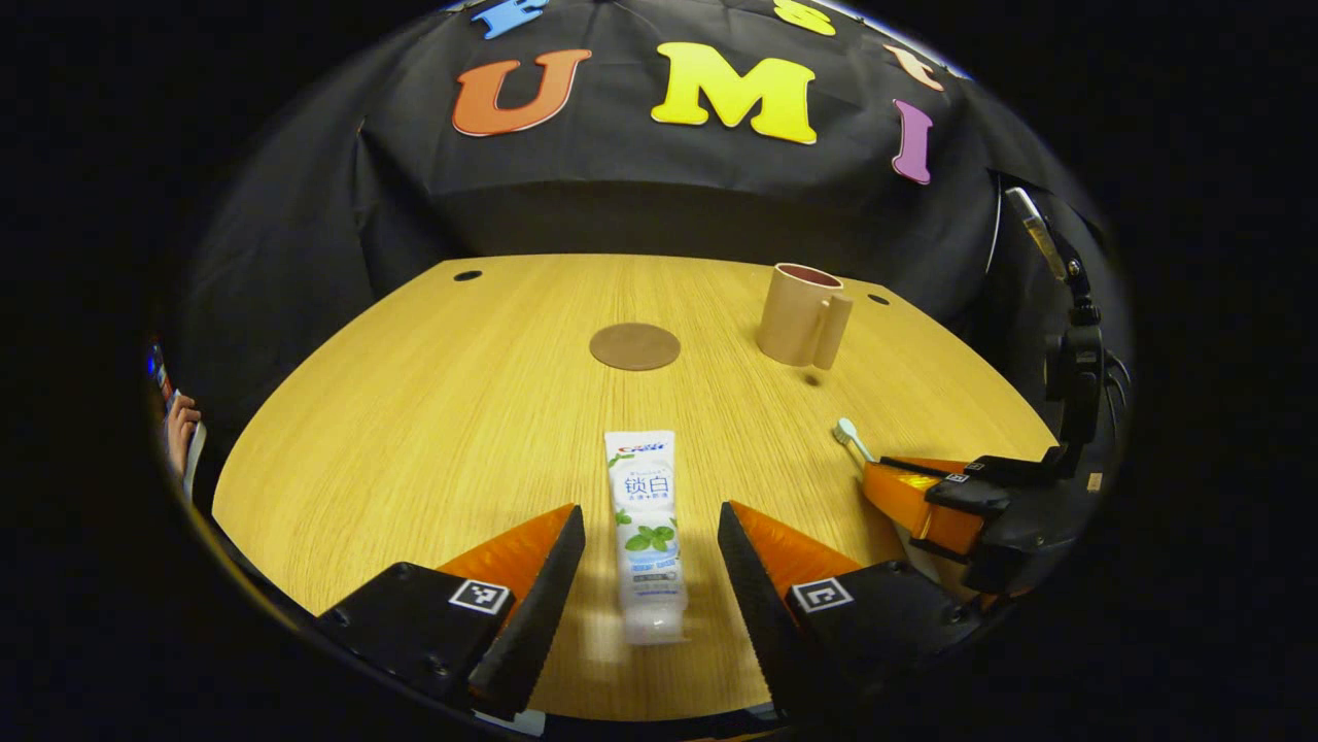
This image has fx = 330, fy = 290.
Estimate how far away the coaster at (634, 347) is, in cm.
32.3
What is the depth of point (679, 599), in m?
0.120
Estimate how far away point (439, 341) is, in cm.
30.4
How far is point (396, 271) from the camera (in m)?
0.516
